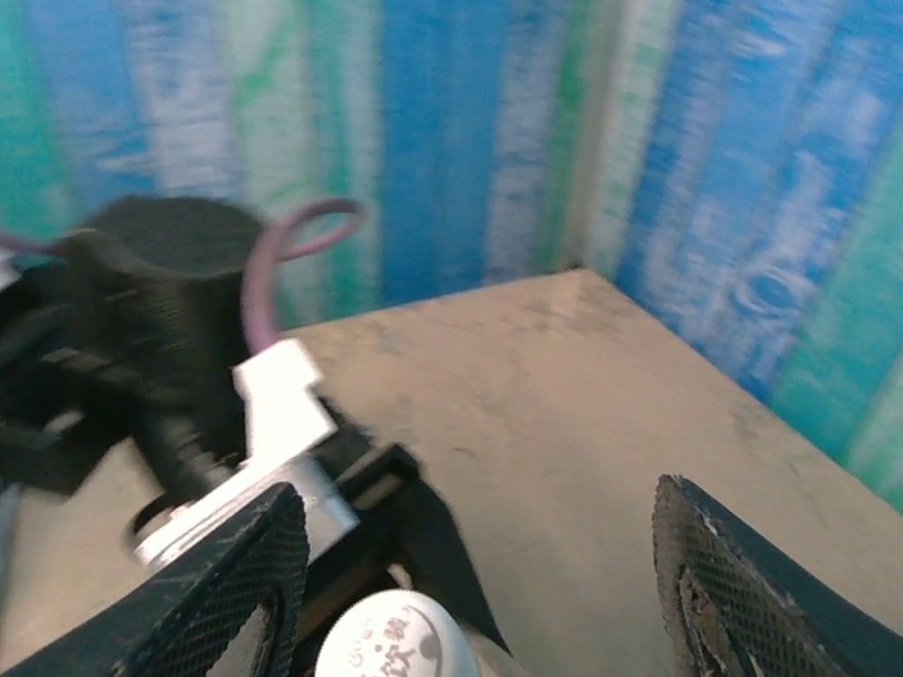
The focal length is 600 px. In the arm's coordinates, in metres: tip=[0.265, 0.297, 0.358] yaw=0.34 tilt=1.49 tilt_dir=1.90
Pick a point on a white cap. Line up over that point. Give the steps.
White cap: at (398, 631)
Spot straight below the gripper: (463, 646)
Gap right in the image ≈ -0.013 m
Gap up in the image ≈ 0.002 m
Image right, in the arm's axes = (cos(yaw), sin(yaw)) = (cos(0.34), sin(0.34)) = (0.943, 0.333)
Image up, in the arm's axes = (-sin(yaw), cos(yaw)) = (-0.333, 0.943)
Move = gap right * image right + gap up * image up = -0.013 * (0.943, 0.333) + 0.002 * (-0.333, 0.943) = (-0.013, -0.002) m
Goal = tip + move = (0.265, 0.297) + (-0.013, -0.002) = (0.252, 0.295) m
Length of the move = sqrt((-0.013)^2 + (-0.002)^2) = 0.013 m
Already lined up (within 0.02 m)? 0.013 < 0.02, so yes
